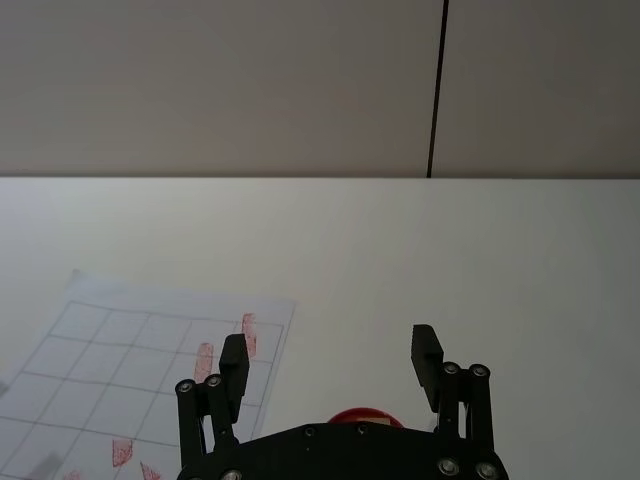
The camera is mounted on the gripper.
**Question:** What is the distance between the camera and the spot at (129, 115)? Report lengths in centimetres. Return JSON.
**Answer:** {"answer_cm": 44.3}

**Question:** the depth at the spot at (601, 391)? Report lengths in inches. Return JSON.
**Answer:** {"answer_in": 10.3}

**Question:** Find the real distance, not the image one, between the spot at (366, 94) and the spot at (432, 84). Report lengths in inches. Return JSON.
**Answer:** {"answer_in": 2.5}

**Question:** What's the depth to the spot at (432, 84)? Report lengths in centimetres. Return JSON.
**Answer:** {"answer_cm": 36.8}

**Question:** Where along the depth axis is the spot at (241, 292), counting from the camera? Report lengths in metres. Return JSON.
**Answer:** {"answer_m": 0.347}

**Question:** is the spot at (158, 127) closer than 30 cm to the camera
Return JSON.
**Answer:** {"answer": false}

